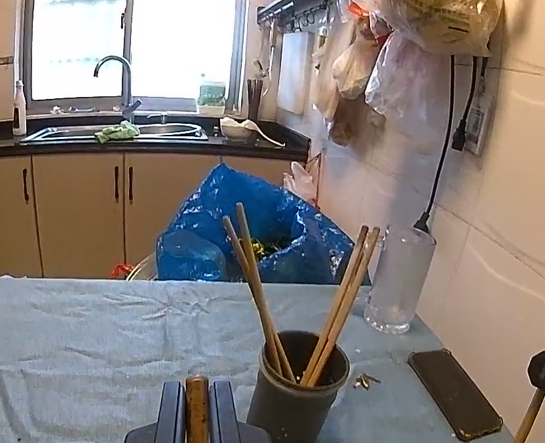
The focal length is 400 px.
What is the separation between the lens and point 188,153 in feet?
4.837

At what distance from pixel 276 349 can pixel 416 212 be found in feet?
2.058

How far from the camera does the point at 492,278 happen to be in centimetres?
62.9

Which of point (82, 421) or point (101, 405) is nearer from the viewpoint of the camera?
point (82, 421)

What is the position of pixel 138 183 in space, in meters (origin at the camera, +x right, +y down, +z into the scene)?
(-0.499, -0.152, 1.465)

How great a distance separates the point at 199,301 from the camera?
0.581 m

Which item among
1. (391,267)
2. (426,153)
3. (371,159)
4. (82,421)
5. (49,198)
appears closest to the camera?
(82,421)

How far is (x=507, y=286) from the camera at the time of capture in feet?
1.940

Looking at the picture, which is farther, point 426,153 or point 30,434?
point 426,153

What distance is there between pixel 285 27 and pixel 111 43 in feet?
2.914

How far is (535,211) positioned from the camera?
54.5 cm

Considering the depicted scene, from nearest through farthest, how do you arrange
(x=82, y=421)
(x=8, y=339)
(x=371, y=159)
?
(x=82, y=421) → (x=8, y=339) → (x=371, y=159)

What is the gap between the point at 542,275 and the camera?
1.705ft

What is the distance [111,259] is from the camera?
153.8 cm

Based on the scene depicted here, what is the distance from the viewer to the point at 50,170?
1356mm

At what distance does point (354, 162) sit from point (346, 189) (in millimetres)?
91

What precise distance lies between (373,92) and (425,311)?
0.463 metres

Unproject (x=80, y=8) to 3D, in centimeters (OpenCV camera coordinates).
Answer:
(-92.4, -117.1, 174.2)

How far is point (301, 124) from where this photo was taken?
1659 millimetres

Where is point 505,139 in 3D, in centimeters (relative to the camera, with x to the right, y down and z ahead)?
(40.9, -15.7, 61.2)

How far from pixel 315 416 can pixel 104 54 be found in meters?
2.057

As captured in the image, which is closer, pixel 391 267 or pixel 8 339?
pixel 8 339

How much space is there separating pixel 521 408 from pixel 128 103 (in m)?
1.951
